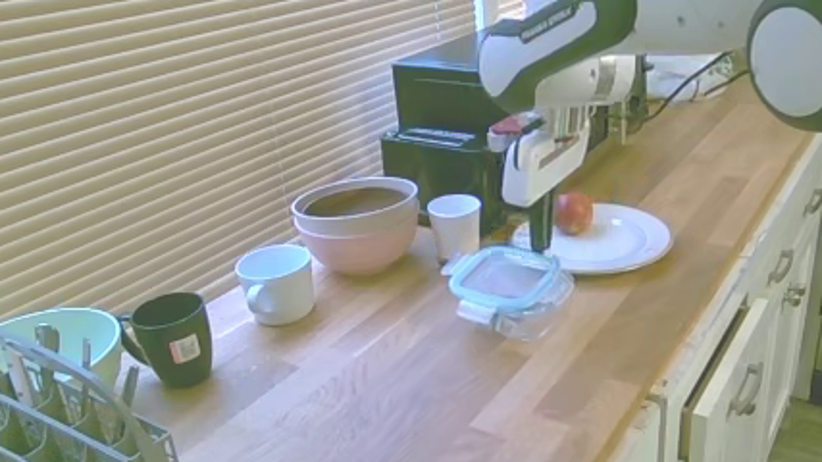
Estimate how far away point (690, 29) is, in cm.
62.9
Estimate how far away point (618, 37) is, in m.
0.659
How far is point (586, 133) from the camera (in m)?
1.043
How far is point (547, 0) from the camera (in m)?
0.873
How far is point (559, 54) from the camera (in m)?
0.717
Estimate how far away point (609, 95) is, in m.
0.840
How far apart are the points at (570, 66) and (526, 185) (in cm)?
21.1
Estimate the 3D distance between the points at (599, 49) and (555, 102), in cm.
14.5
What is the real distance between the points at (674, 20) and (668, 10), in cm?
0.9
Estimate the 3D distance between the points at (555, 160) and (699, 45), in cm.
34.5
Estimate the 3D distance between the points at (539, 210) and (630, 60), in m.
0.254
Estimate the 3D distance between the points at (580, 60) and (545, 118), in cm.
21.8
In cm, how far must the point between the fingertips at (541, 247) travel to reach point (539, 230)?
3.4
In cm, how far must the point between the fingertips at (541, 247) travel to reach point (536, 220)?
4.8
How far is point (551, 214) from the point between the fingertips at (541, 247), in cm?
5.2
